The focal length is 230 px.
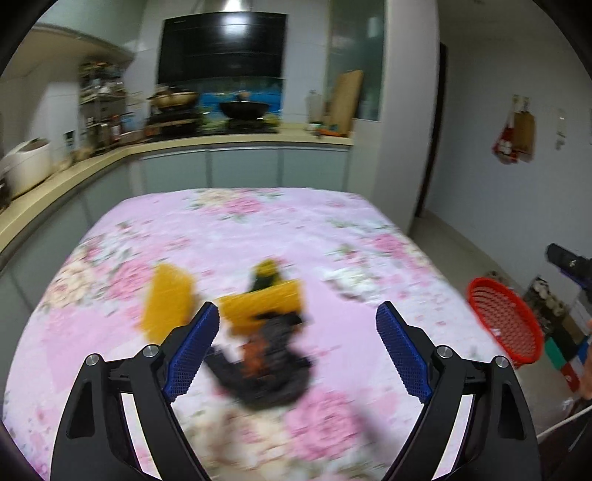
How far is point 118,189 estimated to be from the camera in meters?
0.791

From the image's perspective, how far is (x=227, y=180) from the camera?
42.32 inches

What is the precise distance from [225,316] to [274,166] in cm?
102.1

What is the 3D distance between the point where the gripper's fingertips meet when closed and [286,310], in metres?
0.060

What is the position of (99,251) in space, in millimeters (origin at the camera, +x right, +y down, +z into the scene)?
(-337, 10, 283)

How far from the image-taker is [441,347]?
67 millimetres

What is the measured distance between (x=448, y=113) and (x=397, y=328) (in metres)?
2.552

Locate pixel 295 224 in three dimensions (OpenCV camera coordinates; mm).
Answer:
(0, -39, 411)

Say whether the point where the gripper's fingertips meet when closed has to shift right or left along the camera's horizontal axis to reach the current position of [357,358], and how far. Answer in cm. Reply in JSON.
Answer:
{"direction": "right", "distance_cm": 6.0}

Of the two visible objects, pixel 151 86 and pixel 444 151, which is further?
pixel 444 151

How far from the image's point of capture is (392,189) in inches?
40.49

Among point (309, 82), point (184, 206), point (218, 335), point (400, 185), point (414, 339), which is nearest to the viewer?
point (414, 339)

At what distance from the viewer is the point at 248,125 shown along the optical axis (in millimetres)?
1194

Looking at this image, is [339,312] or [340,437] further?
[339,312]

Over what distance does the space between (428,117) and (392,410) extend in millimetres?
1188

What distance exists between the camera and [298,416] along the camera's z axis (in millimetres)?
144

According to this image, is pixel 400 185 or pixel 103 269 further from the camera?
pixel 400 185

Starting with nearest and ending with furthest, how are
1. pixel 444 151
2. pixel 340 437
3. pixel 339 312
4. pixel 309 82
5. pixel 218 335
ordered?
pixel 340 437, pixel 218 335, pixel 339 312, pixel 309 82, pixel 444 151

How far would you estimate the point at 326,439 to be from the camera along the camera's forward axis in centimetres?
12.6

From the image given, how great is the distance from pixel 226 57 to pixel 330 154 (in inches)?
37.39

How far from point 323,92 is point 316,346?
171.8 cm

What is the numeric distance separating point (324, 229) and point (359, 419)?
1.013 feet

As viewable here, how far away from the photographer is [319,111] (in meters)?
1.386

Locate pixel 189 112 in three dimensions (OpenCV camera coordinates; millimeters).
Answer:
(-566, -709, 965)

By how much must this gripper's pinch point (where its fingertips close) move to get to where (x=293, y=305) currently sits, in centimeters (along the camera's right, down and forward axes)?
(-0.2, 1.6, 5.8)

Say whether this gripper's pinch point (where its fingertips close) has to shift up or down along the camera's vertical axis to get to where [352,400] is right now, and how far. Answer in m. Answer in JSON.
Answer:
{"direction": "down", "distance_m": 0.097}

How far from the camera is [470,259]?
1.609 m
